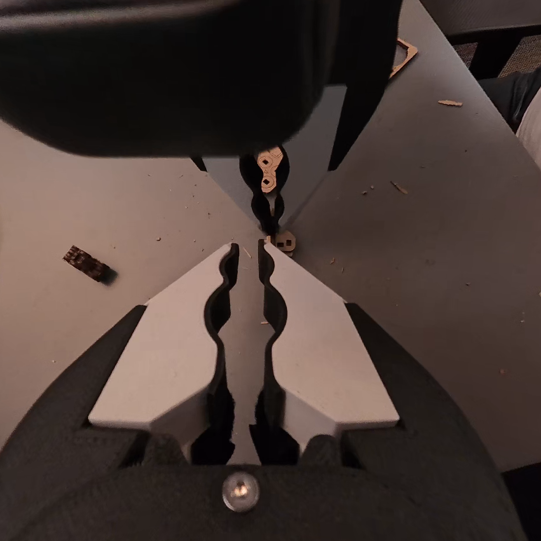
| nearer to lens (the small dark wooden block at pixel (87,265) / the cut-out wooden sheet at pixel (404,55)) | The small dark wooden block. |
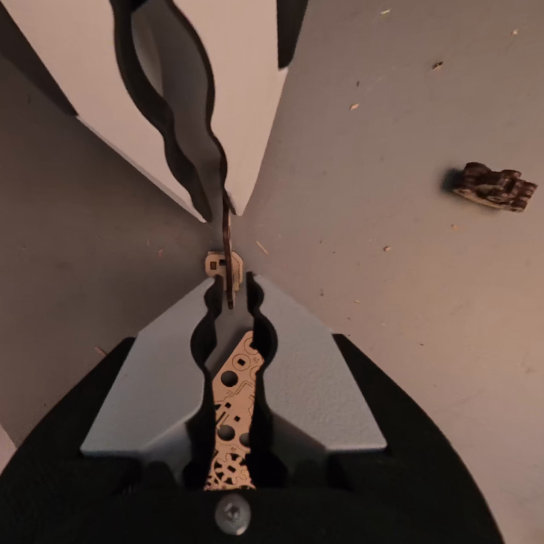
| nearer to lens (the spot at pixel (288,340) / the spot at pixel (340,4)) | The spot at pixel (288,340). |
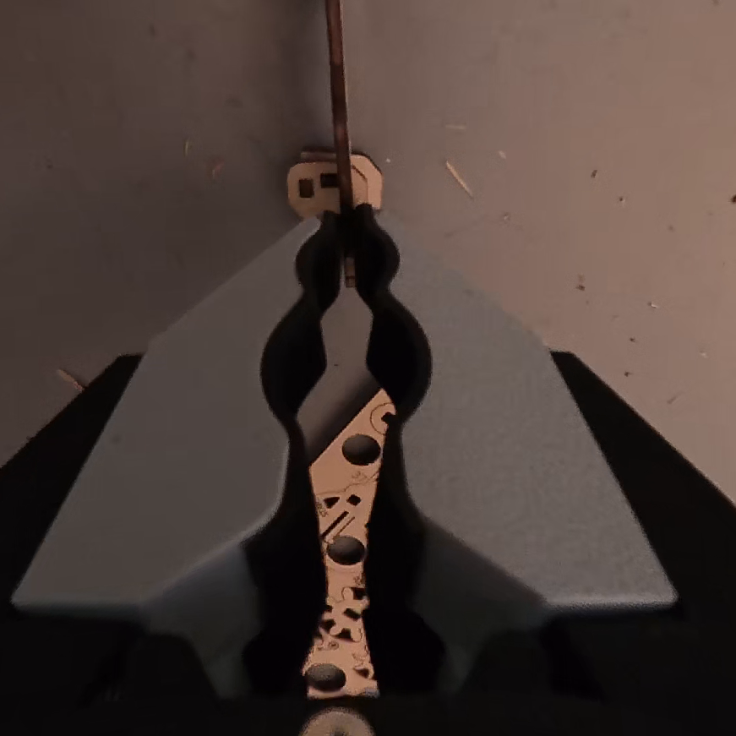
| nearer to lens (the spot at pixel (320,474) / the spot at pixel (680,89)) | The spot at pixel (680,89). |
